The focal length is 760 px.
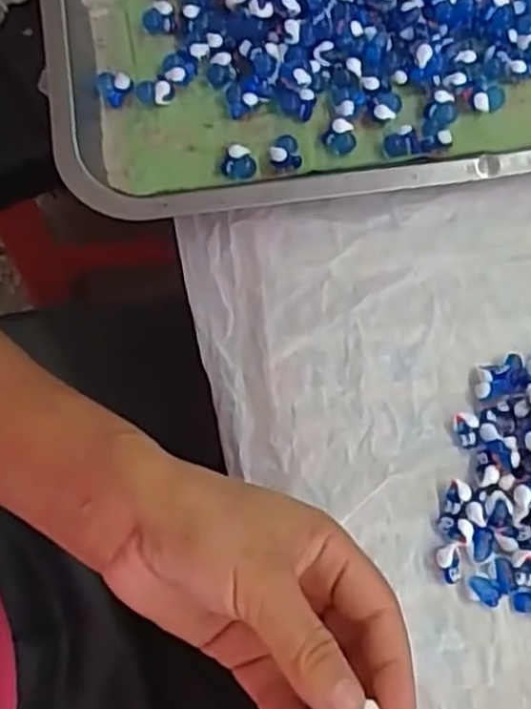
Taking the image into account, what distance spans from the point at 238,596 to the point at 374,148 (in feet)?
0.82

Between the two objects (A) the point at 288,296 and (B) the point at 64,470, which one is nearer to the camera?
(B) the point at 64,470

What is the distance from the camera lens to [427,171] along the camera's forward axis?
39.1cm

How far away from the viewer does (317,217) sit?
401 mm

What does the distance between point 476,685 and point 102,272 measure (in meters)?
0.78

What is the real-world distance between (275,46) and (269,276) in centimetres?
13.2

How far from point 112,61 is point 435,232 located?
0.677ft

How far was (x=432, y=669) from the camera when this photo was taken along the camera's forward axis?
1.124ft

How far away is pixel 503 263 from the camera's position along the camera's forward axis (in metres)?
0.40

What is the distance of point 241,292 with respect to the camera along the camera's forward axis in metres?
0.40

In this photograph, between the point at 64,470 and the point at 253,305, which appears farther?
the point at 253,305

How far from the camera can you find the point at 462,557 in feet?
1.16

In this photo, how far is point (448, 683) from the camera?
341 millimetres

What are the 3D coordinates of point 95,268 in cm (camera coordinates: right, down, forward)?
(-22.2, -11.4, 100.7)

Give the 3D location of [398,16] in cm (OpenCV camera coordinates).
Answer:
(7.4, -18.9, 41.4)

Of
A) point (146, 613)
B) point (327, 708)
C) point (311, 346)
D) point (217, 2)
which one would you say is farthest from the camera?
point (217, 2)

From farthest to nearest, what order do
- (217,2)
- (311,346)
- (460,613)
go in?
(217,2) > (311,346) > (460,613)

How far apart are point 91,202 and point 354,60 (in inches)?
6.48

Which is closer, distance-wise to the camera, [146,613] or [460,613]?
[146,613]

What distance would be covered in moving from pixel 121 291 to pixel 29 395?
0.69 meters

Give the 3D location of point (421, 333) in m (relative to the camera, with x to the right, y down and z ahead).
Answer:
(0.081, -0.011, 0.387)

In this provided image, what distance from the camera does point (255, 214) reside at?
1.321 feet

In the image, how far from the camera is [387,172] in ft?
1.28
